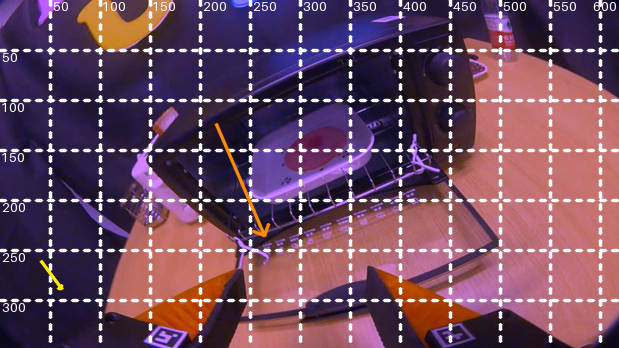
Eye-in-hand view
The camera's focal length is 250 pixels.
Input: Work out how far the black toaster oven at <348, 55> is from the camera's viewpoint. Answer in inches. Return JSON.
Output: {"value_in": 6.8}
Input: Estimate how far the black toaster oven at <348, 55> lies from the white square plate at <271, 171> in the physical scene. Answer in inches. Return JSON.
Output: {"value_in": 6.8}
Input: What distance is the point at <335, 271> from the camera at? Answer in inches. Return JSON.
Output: {"value_in": 9.0}
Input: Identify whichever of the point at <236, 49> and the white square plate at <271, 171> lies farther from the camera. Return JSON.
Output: {"value": "point at <236, 49>"}
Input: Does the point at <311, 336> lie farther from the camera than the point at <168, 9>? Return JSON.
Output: {"value": false}
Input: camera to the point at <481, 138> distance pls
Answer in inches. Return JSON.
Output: {"value_in": 10.7}
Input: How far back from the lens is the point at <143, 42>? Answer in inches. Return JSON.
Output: {"value_in": 17.8}
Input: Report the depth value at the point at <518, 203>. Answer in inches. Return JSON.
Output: {"value_in": 7.6}
